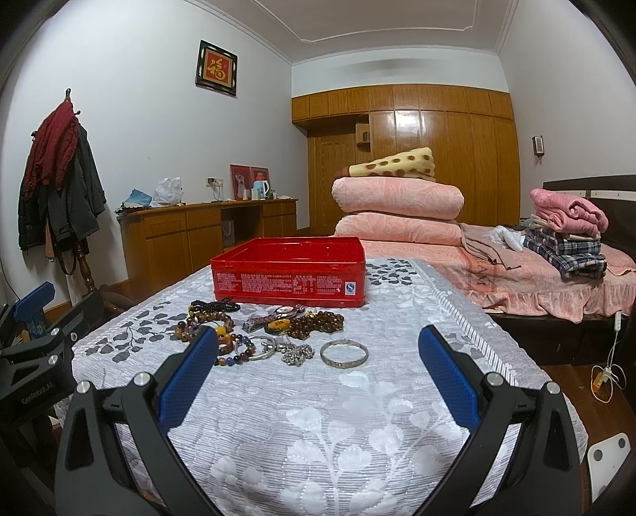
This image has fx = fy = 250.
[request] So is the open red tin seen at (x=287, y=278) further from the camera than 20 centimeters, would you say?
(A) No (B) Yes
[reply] B
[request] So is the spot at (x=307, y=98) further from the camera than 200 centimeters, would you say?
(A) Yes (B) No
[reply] A
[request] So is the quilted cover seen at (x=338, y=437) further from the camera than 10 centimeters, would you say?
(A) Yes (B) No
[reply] A
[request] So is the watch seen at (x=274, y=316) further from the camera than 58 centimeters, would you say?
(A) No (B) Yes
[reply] A
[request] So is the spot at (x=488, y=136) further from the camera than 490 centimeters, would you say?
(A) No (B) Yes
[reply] A
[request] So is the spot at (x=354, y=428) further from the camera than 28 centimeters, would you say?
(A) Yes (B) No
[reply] B
